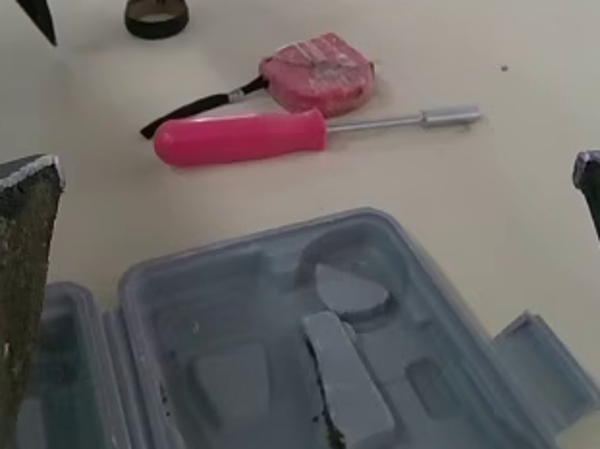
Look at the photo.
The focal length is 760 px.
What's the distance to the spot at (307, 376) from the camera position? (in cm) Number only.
27.1
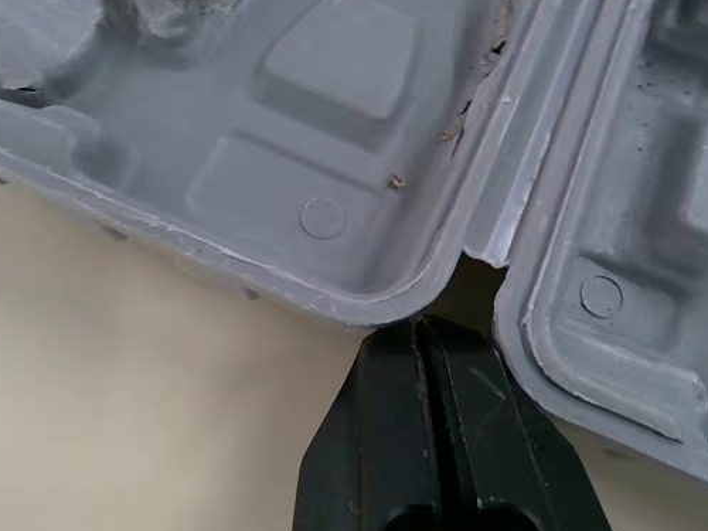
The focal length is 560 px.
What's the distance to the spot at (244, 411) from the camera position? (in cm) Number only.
10.2
